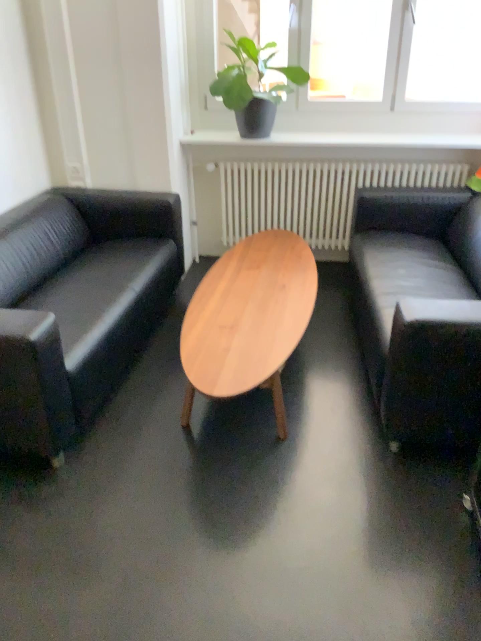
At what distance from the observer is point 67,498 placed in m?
2.01

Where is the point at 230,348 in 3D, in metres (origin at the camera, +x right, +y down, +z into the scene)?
(-0.04, 0.14, 2.12)

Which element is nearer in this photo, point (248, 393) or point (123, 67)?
point (248, 393)

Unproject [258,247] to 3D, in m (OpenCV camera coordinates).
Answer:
(0.11, -0.37, 3.05)

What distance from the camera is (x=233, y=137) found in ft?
11.9

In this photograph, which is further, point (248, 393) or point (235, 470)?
point (248, 393)

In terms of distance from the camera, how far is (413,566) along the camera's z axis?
1743 mm

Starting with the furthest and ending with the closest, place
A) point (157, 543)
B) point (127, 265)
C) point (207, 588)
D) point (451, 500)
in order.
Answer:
point (127, 265) > point (451, 500) > point (157, 543) > point (207, 588)

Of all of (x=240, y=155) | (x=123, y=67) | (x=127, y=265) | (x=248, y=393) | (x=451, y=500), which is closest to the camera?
(x=451, y=500)

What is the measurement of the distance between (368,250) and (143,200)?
1351mm

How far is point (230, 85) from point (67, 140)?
3.63 feet

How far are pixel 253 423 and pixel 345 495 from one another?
0.53 meters

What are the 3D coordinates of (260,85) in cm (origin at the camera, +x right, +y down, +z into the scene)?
(13, -143, 338)

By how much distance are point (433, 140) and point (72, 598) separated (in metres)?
3.22

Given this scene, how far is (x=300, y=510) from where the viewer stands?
1941 millimetres

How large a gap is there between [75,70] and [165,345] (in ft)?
5.64

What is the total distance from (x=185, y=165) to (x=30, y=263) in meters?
1.33

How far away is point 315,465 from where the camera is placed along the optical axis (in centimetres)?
213

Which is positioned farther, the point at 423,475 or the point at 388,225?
the point at 388,225

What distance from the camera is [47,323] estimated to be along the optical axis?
6.37 feet

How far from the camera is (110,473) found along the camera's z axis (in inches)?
83.6

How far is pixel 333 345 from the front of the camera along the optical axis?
2947 millimetres

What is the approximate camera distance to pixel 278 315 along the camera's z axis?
2406 mm
